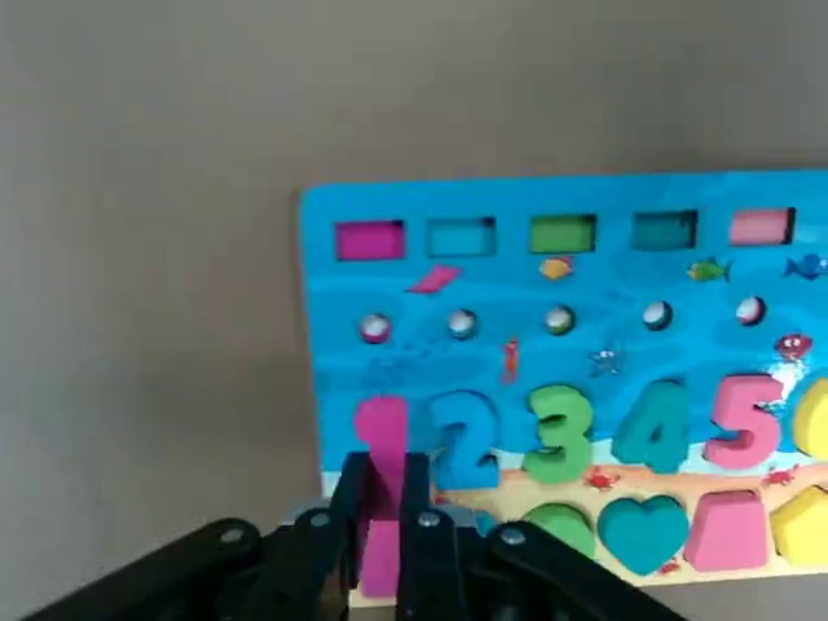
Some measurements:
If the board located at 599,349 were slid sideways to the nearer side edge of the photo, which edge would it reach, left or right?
Right
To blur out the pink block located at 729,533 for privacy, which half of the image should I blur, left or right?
Right
